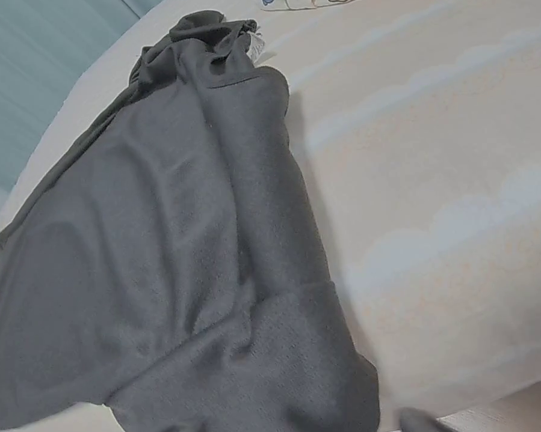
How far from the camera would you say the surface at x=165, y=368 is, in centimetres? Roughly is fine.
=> approx. 13 centimetres
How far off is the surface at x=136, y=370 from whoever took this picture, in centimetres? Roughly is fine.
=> approx. 14 centimetres
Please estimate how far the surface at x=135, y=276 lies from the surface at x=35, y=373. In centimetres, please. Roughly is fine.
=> approx. 16 centimetres
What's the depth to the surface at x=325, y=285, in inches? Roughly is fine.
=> approx. 4 inches
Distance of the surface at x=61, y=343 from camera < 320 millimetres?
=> yep
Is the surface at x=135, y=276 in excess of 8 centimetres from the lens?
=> yep
